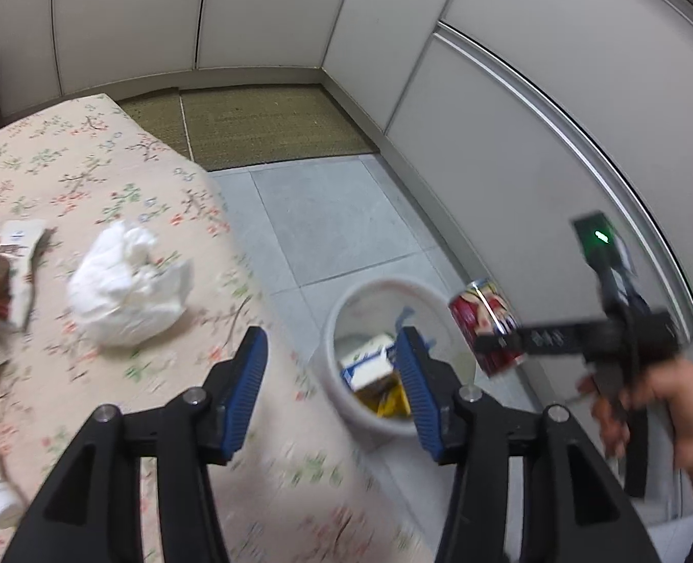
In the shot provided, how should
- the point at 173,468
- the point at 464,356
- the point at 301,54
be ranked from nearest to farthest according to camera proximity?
the point at 173,468, the point at 464,356, the point at 301,54

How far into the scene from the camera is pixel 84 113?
0.246 meters

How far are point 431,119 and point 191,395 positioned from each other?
65.1 centimetres

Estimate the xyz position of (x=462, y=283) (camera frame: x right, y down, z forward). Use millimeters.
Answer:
(256, 8, 659)

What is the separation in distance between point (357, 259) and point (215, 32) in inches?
27.36

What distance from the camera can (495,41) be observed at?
1.239 ft

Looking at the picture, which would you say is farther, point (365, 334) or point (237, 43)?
point (237, 43)

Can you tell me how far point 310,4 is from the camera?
60.5 centimetres

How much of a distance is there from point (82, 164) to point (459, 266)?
70.2 centimetres

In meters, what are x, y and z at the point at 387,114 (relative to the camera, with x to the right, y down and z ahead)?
(0.102, -0.397, 0.674)

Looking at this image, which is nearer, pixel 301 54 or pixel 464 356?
pixel 464 356

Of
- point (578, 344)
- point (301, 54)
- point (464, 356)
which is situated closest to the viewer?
point (578, 344)

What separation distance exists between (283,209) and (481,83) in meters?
0.454

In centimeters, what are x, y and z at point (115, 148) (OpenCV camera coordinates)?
(-23.8, -13.3, 23.7)

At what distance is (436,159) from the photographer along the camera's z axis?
1.963 feet

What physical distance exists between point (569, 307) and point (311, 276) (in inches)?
17.94

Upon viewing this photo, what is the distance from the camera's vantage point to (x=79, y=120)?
238mm

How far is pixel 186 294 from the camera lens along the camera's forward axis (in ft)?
0.563

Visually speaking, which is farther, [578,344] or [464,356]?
[464,356]

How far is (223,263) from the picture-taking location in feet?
0.727

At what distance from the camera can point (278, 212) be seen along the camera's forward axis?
595 mm

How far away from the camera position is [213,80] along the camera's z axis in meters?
0.708

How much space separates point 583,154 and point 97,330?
57.5cm
